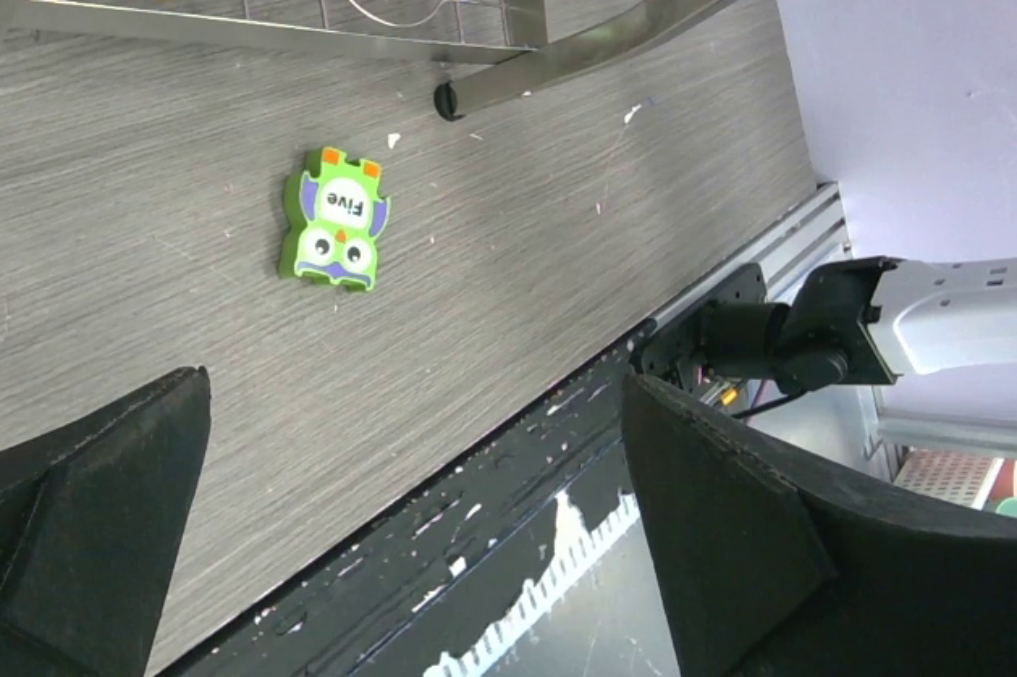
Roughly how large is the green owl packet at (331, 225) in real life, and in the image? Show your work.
Real span ≈ 6.8 cm
Endpoints: (321, 282), (346, 154)
Apparent span = √((346 − 321)² + (282 − 154)²) = 130 px
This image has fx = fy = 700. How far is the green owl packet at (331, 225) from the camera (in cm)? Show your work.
Distance = focal length × real span / apparent span = 700 × 6.8 / 130 = 36.6 cm
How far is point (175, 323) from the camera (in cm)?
32.8
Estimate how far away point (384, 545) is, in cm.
39.5
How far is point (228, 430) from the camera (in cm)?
34.2
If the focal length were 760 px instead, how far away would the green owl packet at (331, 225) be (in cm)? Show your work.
Distance = focal length × real span / apparent span = 760 × 6.8 / 130 = 39.8 cm
